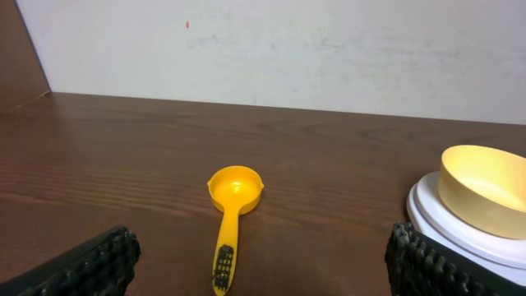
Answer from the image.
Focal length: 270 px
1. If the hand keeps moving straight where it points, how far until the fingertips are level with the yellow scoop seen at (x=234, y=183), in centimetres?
22
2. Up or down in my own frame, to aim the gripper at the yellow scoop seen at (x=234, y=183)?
down
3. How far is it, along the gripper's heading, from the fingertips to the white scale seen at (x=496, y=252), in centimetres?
11
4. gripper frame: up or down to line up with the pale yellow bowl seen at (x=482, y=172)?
down
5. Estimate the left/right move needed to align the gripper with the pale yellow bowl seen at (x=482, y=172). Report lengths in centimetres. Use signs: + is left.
-27
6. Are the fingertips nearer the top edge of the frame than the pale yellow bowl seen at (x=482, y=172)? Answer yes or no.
no
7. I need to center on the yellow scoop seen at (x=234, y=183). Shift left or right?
left
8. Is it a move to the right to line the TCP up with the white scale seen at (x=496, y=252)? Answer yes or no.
yes
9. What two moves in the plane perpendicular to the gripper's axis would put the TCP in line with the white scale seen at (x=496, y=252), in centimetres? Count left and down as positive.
(-22, 13)
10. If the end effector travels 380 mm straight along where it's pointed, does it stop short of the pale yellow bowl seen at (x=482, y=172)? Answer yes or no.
no
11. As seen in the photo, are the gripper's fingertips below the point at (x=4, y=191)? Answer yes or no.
yes
